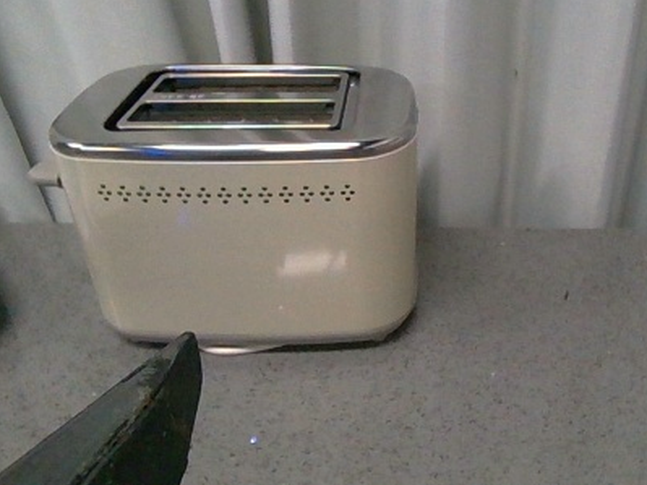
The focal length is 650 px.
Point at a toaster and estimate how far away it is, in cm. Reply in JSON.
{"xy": [242, 197], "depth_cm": 42.3}
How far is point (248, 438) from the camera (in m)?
0.436
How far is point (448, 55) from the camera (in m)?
0.585
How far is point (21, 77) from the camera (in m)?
0.627
